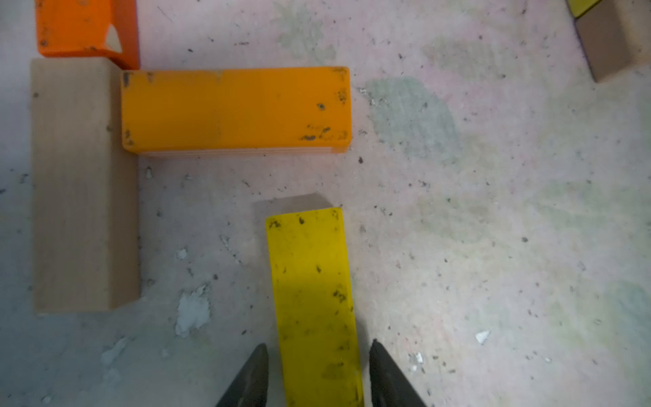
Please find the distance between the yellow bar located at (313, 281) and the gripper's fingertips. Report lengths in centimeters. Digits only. 3.1
